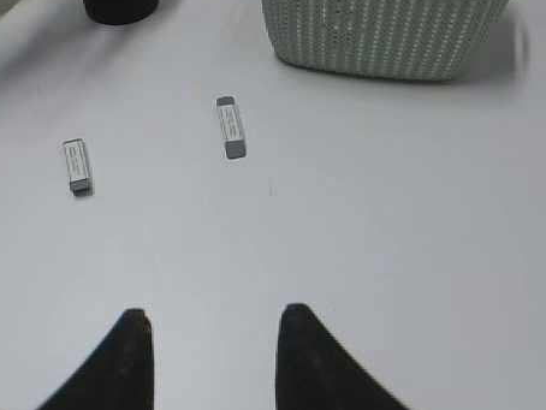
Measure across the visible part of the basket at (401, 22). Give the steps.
Physical size ≈ 17.1 cm
Edges: (266, 22), (491, 22)
Apparent size = 491 - 266 = 225 px
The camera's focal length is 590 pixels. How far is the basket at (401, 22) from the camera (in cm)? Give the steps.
Depth = focal length × physical size / apparent size = 590 × 17.1 / 225 = 44.8 cm
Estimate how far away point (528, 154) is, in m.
0.435
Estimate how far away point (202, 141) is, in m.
0.464
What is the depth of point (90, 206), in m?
0.430
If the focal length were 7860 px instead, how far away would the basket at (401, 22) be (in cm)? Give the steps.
Depth = focal length × physical size / apparent size = 7860 × 17.1 / 225 = 597.4 cm
